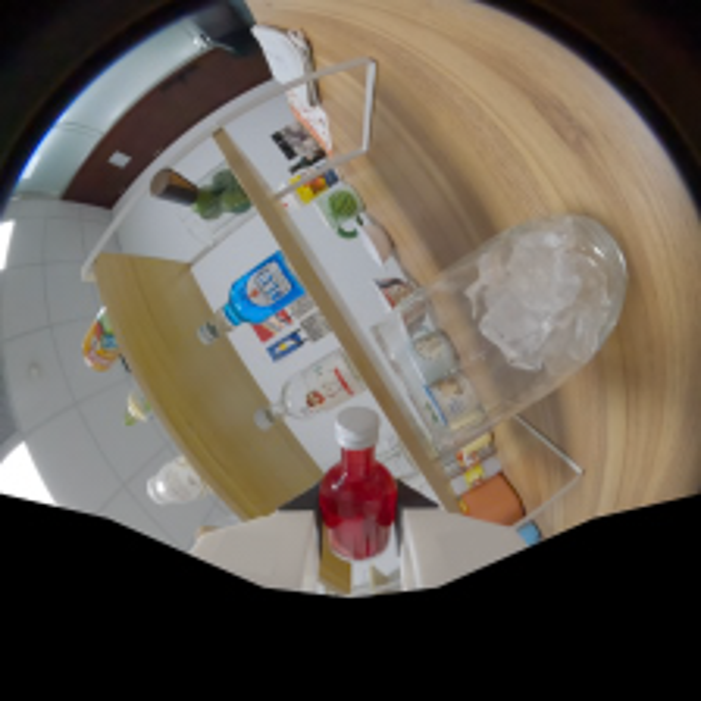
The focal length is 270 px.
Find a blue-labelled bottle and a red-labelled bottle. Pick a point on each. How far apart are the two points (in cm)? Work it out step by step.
Blue-labelled bottle: at (267, 289), depth ≈ 18.0 cm
Red-labelled bottle: at (320, 383), depth ≈ 19.5 cm
Offset across the image ≈ 7.5 cm
Depth offset = 19.5 - 18.0 = 1.5 cm
Straight-line distance = √(offset across the image² + depth offset²) = √(7.5² + 1.5²) = 7.6 cm
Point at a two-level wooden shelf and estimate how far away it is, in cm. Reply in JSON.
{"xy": [305, 267], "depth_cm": 16.3}
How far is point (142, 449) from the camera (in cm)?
138.3
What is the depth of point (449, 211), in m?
0.247
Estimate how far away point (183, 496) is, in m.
0.221
